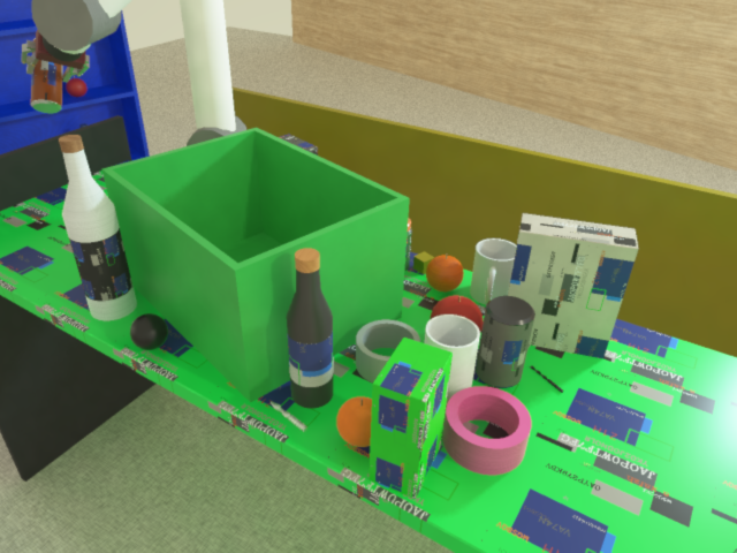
As for the mug @ (492, 271) and the box @ (408, 416), the farther away is the mug.
When the spot at pixel (279, 225) and the bottle @ (96, 239) are compared by distance to the camera, the closer is the bottle @ (96, 239).
The distance from the camera to the spot at pixel (594, 510) is 70.7 cm.
The distance from the bottle @ (96, 239) to the box @ (408, 416) is 56.2 cm.
The distance from the camera to the spot at pixel (498, 250) is 105.9 cm.
